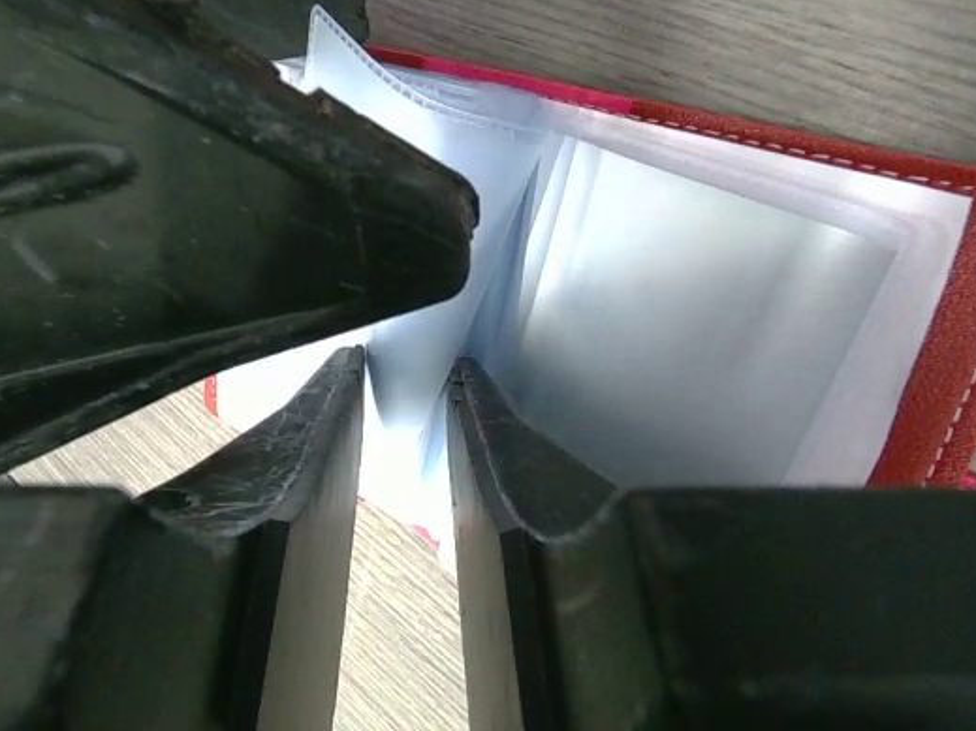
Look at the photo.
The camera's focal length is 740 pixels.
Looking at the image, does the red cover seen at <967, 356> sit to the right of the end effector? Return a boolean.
True
